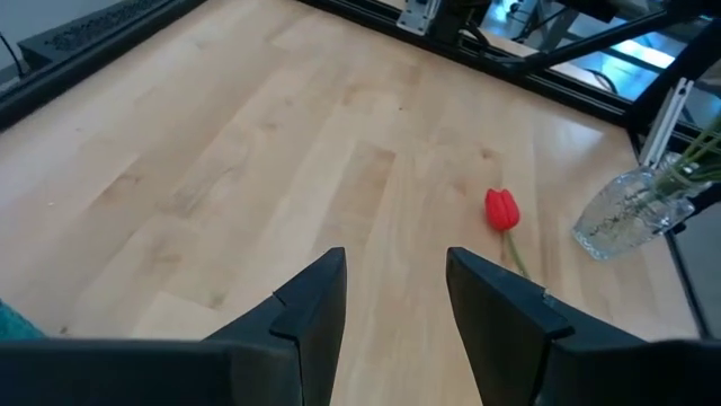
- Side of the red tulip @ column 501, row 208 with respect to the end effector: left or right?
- right
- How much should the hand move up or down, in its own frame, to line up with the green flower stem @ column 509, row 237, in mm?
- down: 116 millimetres
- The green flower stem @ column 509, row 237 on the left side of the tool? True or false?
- false
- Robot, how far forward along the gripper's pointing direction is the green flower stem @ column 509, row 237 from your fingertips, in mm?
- 276 millimetres
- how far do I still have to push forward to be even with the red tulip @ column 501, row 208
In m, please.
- 0.274 metres
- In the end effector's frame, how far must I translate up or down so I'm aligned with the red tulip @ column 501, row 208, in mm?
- down: 80 millimetres
